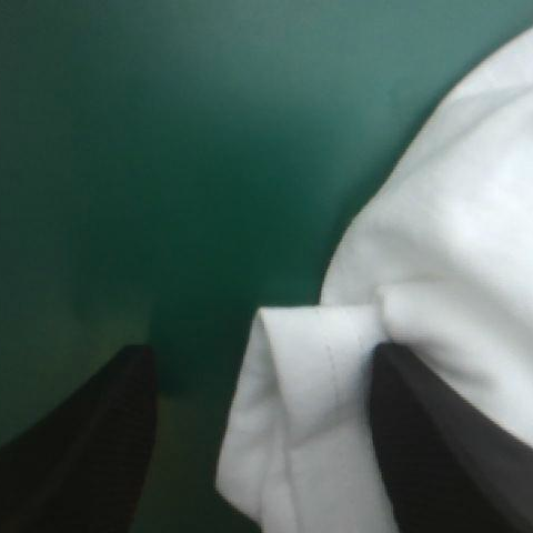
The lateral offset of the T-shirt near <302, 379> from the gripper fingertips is 0.7 centimeters to the right.
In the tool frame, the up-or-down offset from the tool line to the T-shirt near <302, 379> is 0.4 centimeters up.
